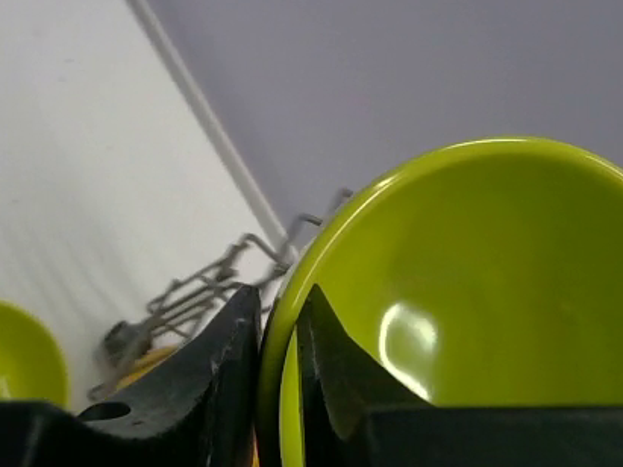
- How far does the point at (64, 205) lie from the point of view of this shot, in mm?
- 490 mm
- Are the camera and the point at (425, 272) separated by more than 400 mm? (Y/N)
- N
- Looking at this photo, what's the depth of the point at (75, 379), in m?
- 0.437 m
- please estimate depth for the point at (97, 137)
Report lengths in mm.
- 543 mm
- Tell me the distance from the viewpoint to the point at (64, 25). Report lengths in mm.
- 571 mm
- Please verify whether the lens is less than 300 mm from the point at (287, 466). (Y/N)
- Y
